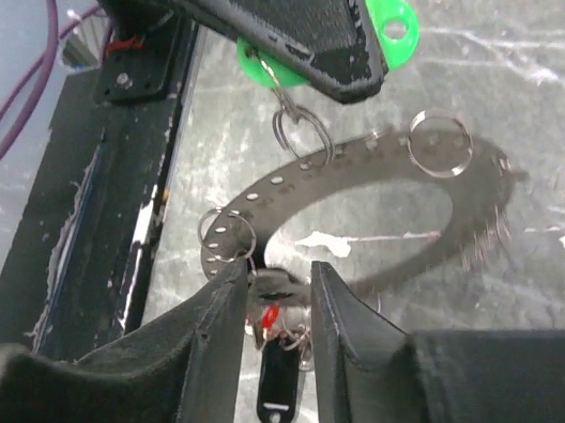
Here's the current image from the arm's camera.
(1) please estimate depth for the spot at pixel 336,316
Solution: The spot at pixel 336,316 sits about 9.4 cm away.
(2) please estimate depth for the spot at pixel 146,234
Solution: The spot at pixel 146,234 sits about 33.6 cm away.
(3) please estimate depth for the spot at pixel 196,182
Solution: The spot at pixel 196,182 sits about 34.5 cm away.
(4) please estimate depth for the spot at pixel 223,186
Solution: The spot at pixel 223,186 sits about 33.6 cm away.
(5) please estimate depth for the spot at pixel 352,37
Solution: The spot at pixel 352,37 sits about 11.8 cm away.
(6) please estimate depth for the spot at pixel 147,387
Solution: The spot at pixel 147,387 sits about 5.4 cm away.
